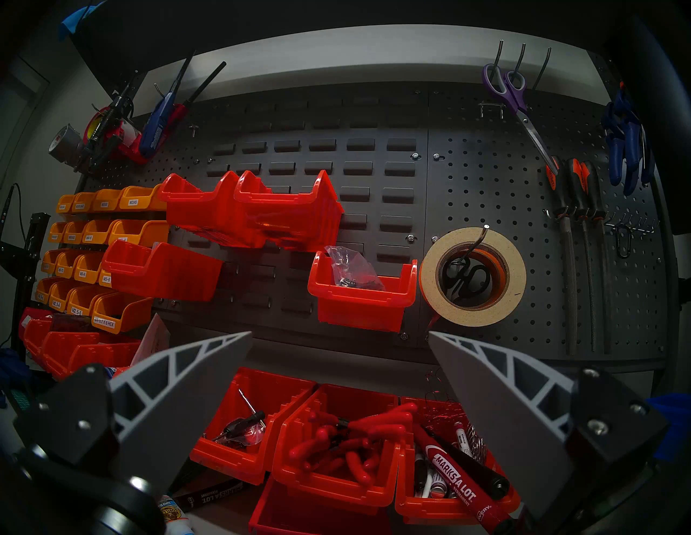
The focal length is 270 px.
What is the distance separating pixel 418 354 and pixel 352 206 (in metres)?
0.258

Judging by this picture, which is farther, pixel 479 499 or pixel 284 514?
pixel 284 514

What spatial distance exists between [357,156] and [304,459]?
450mm

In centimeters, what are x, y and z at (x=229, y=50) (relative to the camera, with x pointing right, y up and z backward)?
(-38.4, 74.1, -78.3)

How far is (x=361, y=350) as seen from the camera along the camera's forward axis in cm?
39.3

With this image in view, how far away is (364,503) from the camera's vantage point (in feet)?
0.597

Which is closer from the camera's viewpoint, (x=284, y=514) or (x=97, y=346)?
(x=284, y=514)

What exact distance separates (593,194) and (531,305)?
209 millimetres

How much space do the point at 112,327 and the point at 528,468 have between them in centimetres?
55.8

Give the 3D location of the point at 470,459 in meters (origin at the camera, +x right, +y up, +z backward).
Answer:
(0.115, -0.173, -0.205)

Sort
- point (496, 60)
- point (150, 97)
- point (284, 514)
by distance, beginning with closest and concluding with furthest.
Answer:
point (284, 514) → point (496, 60) → point (150, 97)

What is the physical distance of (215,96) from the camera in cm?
73.6

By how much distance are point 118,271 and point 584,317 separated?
668mm

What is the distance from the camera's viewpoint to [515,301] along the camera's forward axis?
0.264m

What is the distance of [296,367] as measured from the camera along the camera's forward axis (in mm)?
447

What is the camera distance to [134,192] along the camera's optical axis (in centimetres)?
46.7

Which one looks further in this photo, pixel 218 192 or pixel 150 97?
pixel 150 97

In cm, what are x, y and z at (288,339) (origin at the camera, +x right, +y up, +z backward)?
(-8.4, -11.9, -41.7)

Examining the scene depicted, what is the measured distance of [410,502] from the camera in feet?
0.579

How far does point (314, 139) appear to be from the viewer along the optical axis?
49.1 centimetres

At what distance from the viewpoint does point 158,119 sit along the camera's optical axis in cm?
44.3

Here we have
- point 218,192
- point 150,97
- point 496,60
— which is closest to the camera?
point 218,192

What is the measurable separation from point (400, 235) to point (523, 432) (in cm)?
37.6
